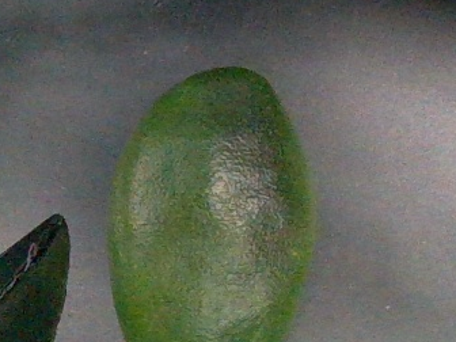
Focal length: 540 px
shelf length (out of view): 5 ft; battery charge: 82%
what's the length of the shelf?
the shelf is 5 ft long.
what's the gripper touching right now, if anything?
nothing that i can see
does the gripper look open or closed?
it looks open, though only one dark finger is in view.
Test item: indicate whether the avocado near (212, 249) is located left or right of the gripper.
Left.
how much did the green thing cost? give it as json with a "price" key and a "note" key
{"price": null, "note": "can't tell the price from a photo"}
